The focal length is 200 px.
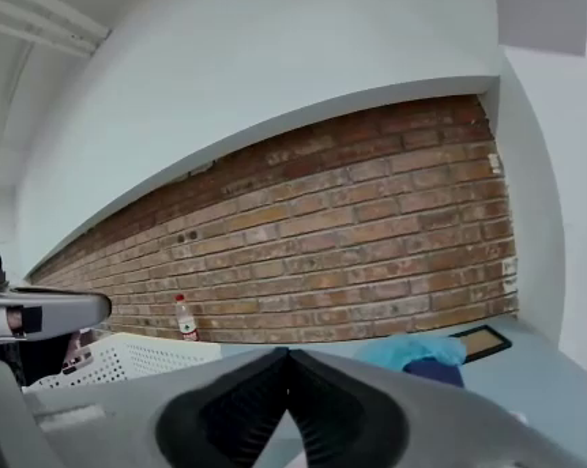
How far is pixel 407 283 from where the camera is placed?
0.544m

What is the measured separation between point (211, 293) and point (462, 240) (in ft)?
2.793

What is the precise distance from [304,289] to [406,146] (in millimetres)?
524

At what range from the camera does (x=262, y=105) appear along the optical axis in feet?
1.633

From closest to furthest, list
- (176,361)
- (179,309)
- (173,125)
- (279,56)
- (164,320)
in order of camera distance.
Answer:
1. (176,361)
2. (279,56)
3. (173,125)
4. (179,309)
5. (164,320)

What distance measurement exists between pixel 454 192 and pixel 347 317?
482 millimetres

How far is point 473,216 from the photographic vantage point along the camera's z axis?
19.20 inches

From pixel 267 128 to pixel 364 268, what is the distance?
48.3 centimetres

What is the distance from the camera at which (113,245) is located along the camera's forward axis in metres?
0.917

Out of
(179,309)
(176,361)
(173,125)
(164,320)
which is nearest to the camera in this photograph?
(176,361)

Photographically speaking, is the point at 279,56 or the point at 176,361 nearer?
the point at 176,361

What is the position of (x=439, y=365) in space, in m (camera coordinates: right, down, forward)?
(0.314, 0.274, 0.339)

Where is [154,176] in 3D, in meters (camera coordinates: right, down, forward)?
(-0.485, -0.210, 0.631)

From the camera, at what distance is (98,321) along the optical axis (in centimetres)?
12.6

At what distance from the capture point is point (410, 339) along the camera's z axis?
0.429 m

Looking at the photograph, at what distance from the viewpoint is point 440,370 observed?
0.327m

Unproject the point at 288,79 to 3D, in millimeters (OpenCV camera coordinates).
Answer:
(-11, -405, 475)

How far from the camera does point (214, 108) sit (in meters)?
0.535

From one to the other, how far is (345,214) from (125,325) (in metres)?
1.312

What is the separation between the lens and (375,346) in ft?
1.573

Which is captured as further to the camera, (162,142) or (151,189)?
(151,189)

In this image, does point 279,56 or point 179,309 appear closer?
point 279,56

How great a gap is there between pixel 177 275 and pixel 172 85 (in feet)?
2.401
